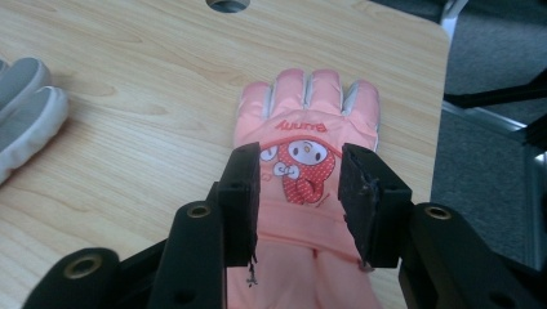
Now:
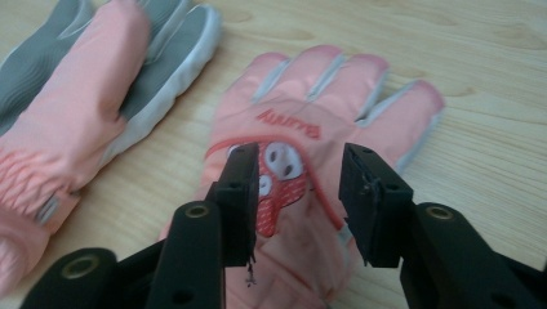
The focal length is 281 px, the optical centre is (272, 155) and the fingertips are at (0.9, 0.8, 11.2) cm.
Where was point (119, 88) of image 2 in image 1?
out of view
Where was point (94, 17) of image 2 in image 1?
out of view
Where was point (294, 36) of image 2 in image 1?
[149, 111]
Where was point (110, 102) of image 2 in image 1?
out of view
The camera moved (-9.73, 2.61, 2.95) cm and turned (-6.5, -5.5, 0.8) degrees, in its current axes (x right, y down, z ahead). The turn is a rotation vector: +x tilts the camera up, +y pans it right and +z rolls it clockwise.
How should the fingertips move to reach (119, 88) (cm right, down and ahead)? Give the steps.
Match in image 1: out of view, so can't triangulate
Depth ~ 14.6 cm
Right of the camera = (x - centre x) * depth / focal length = (119 - 272) * 14.6 / 281 = -7.9 cm
Down from the camera = (y - centre y) * depth / focal length = (88 - 155) * 14.6 / 281 = -3.5 cm
Offset = (right, down, depth) - fingertips = (-7.9, -3.5, 14.6) - (0.9, 0.8, 11.2) = (-8.8, -4.3, 3.4) cm
Between the fingers? no
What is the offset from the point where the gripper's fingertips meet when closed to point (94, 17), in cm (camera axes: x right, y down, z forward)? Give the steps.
Match in image 1: out of view, so can't triangulate
Depth ~ 14.5 cm
Right of the camera = (x - centre x) * depth / focal length = (94 - 272) * 14.5 / 281 = -9.2 cm
Down from the camera = (y - centre y) * depth / focal length = (17 - 155) * 14.5 / 281 = -7.1 cm
Offset = (right, down, depth) - fingertips = (-9.2, -7.1, 14.5) - (0.9, 0.8, 11.2) = (-10.1, -7.9, 3.3) cm
Between the fingers? no
